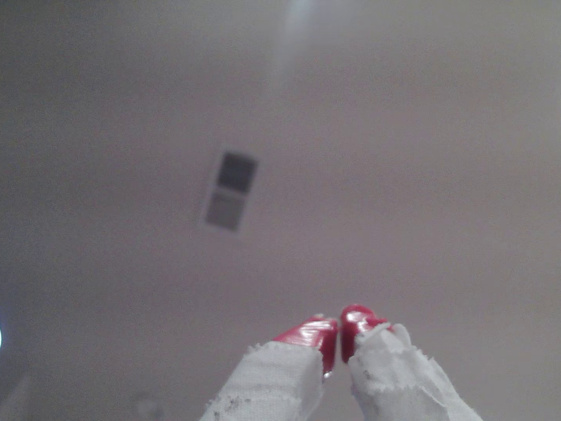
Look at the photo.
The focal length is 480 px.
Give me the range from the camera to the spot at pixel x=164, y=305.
0.802 m

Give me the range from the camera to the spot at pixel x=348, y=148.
0.749 m

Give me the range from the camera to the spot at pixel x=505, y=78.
0.715 m

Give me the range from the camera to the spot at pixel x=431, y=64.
0.719 m

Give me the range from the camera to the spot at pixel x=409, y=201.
0.757 m

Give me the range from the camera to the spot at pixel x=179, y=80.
0.741 m

